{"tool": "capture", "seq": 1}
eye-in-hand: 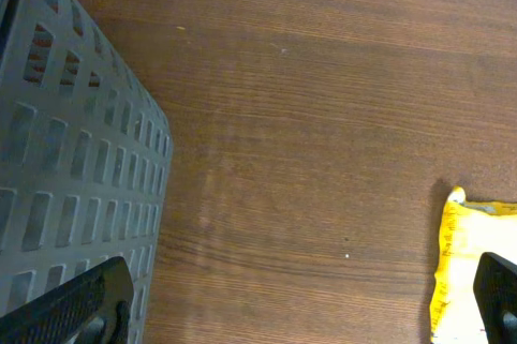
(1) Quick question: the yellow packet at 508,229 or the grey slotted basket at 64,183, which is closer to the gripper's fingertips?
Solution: the grey slotted basket
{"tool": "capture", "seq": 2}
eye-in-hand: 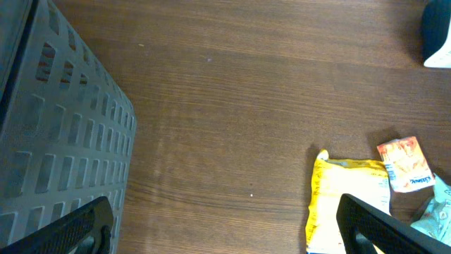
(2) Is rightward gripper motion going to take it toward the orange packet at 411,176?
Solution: yes
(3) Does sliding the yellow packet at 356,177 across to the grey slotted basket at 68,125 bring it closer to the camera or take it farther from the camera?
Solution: closer
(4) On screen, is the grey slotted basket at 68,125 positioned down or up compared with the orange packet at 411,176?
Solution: up
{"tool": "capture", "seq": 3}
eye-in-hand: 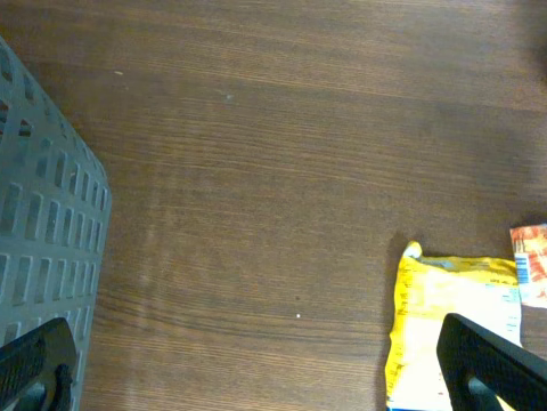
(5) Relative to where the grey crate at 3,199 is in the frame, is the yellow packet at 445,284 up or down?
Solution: down
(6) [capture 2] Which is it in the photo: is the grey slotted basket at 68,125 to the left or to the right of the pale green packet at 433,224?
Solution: left
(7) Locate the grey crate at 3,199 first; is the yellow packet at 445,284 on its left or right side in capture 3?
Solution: right
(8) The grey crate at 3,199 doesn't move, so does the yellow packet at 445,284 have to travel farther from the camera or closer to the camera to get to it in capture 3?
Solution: closer
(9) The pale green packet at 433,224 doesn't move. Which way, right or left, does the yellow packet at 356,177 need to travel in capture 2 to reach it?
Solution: right
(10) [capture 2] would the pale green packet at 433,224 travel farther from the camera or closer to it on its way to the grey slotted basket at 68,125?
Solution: closer
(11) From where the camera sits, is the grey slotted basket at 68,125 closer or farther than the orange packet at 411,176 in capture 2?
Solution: closer
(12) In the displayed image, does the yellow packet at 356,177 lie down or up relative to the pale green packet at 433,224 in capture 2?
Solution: up
